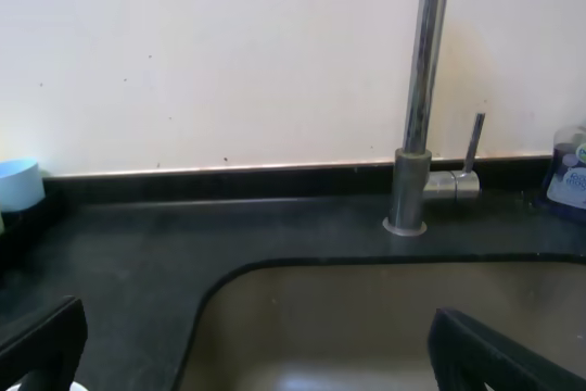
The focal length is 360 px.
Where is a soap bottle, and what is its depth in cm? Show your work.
Pixel: (577, 180)
Edges: (576, 126), (576, 218)
Span in pixels = 218 - 126 = 92 px
Real span ~ 10.2 cm
Distance from the camera = focal length * real span / span in pixels = 360 * 10.2 / 92 = 39.9 cm
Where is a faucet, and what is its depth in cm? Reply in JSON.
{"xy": [420, 185], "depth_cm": 36.4}
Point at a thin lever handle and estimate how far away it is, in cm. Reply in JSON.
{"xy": [481, 114], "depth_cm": 34.5}
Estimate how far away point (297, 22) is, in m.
0.41
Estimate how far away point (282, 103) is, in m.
0.45
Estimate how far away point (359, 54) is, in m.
0.42
